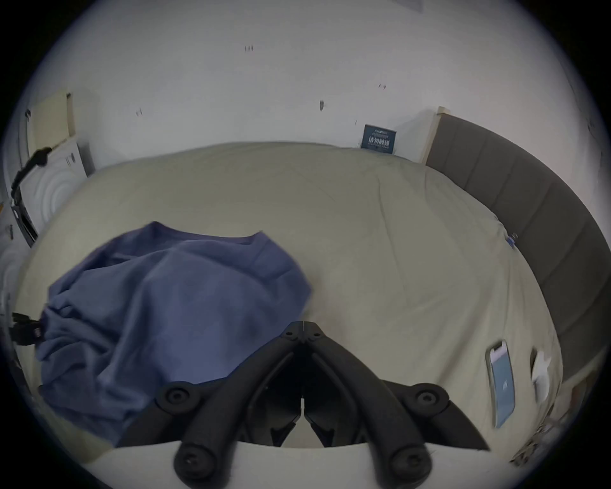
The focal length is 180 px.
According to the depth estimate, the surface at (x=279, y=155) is 0.54 m from the camera.
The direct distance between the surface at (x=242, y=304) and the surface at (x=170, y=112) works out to 1.02 m.
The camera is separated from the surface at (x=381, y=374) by 0.14 m.
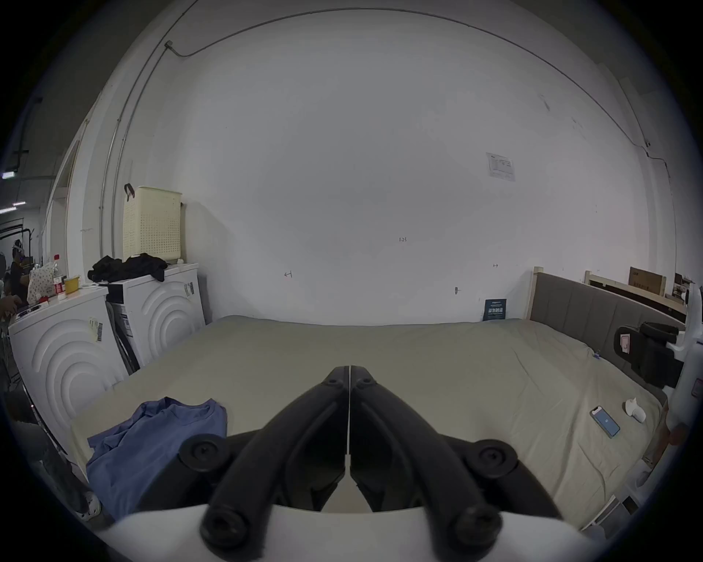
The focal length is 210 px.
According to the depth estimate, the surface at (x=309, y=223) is 1.10 m from the camera.
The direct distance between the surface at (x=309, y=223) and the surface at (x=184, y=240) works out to 0.97 m.
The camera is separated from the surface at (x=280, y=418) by 0.06 m.
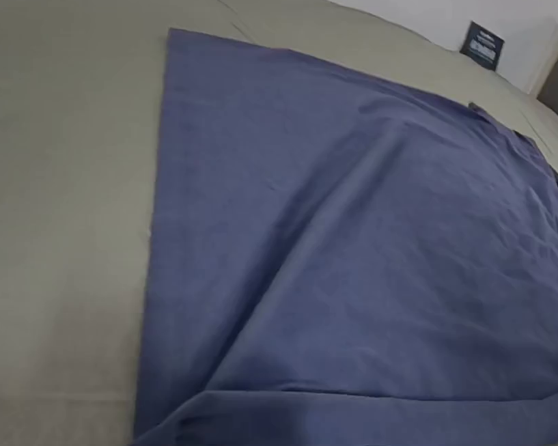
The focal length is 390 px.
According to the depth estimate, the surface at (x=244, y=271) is 0.22 m from the camera.
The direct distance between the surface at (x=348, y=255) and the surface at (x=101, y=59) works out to 0.30 m.
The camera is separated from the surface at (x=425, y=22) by 1.13 m.
